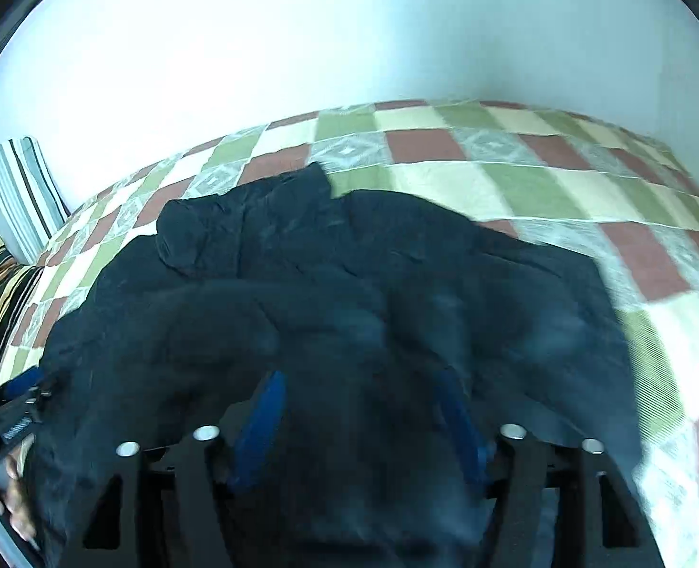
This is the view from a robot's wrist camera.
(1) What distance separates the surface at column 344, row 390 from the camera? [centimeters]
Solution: It's 14.4 cm away.
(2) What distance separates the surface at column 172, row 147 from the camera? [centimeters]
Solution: It's 56.5 cm away.
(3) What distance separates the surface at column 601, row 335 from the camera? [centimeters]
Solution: It's 12.2 cm away.
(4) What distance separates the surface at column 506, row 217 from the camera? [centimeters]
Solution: It's 23.3 cm away.
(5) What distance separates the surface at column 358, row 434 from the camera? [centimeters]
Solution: It's 12.6 cm away.
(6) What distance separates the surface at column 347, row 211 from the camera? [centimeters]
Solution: It's 23.3 cm away.
